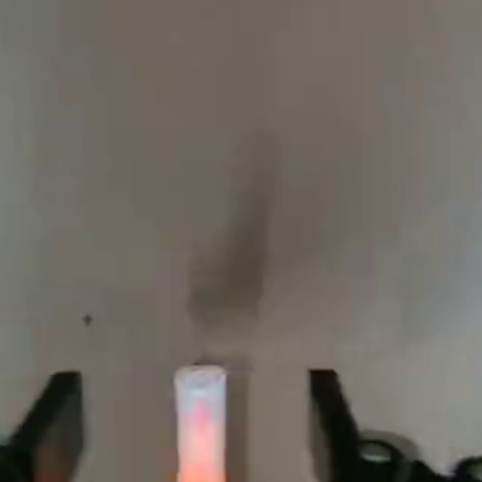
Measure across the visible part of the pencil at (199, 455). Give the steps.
Real span ≈ 1.5 cm
Endpoints: (178, 455), (225, 455)
Span in the image = 225 - 178 = 47 px
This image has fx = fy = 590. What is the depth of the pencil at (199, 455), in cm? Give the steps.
Depth = focal length × real span / span in the image = 590 × 1.5 / 47 = 18.8 cm
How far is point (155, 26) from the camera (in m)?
0.162
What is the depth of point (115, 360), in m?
0.190
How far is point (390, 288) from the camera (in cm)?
17.7
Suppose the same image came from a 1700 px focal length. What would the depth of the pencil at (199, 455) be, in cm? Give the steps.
Depth = focal length × real span / span in the image = 1700 × 1.5 / 47 = 54.3 cm
